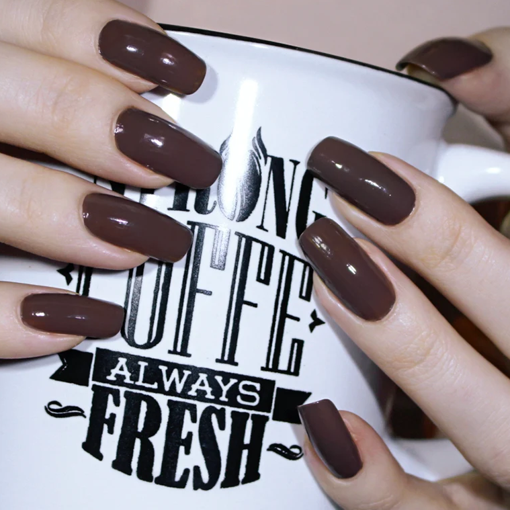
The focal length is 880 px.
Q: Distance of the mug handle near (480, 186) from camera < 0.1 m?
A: No
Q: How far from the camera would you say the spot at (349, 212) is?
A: Estimated at 0.162 m.
